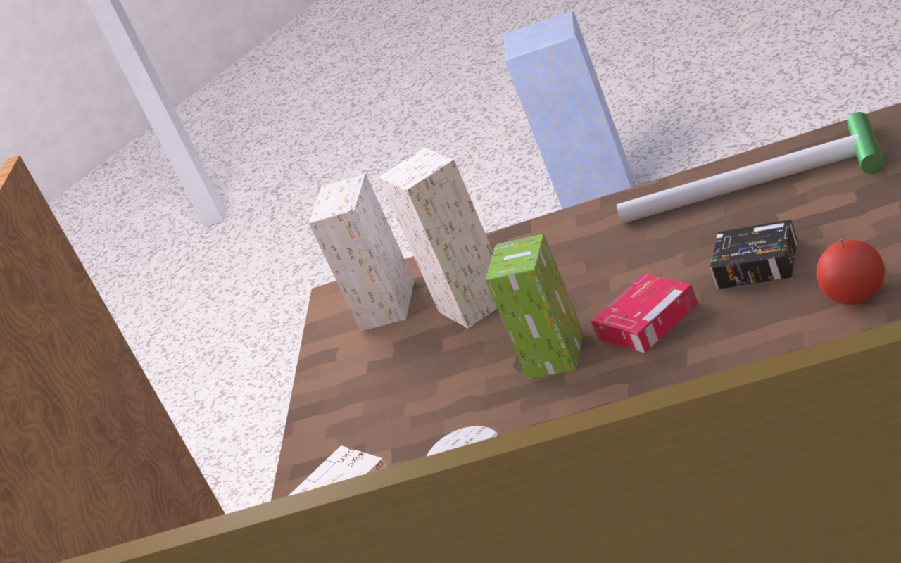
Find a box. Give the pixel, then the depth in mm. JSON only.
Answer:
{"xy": [644, 312], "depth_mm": 1773}

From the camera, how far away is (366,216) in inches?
77.22

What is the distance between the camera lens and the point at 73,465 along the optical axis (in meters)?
1.977

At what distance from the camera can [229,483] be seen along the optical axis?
141.34 inches

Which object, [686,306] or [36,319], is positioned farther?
[36,319]

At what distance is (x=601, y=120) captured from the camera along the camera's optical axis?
386.6 centimetres

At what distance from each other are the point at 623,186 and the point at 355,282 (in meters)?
2.058

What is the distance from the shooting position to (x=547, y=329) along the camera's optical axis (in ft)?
5.761

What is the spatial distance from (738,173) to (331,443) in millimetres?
585

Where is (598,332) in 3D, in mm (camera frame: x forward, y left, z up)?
(1802, -164, -57)

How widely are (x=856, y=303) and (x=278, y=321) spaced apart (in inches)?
102.31

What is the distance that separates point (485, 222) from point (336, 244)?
222.7 cm

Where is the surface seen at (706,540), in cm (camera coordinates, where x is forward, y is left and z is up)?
(106.9, -16.8, -17.0)

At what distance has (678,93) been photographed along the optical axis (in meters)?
4.372

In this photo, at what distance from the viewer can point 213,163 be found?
203.45 inches

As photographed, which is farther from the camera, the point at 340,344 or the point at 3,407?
the point at 340,344

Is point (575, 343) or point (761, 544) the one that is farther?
point (575, 343)

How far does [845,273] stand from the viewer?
165.5cm
